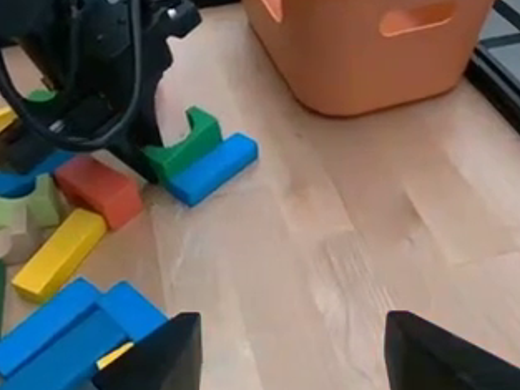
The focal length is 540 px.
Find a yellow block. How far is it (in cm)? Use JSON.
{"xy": [45, 273], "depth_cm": 36.0}
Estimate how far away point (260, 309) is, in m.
0.344
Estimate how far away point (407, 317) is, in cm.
10.1
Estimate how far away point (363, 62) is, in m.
0.411
